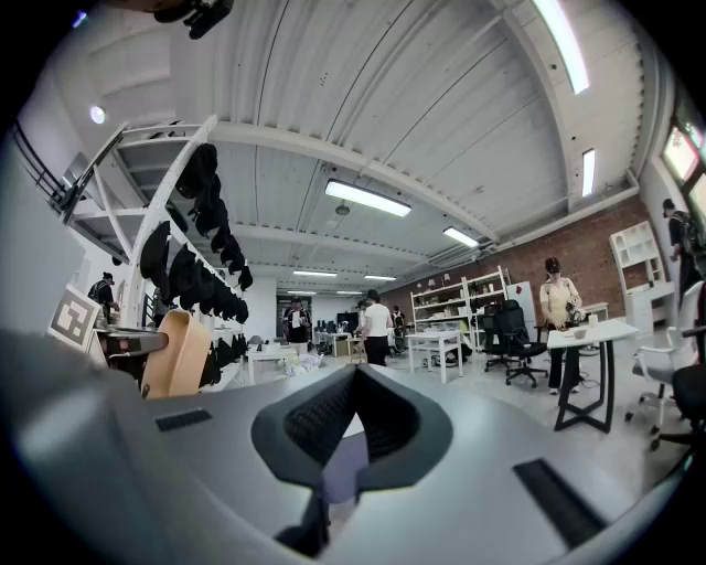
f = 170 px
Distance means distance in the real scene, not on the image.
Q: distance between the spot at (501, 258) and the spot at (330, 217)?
4.19m
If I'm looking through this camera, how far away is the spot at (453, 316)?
4.09m
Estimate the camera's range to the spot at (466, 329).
3.78m
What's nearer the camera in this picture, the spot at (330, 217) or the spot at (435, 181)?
The spot at (435, 181)
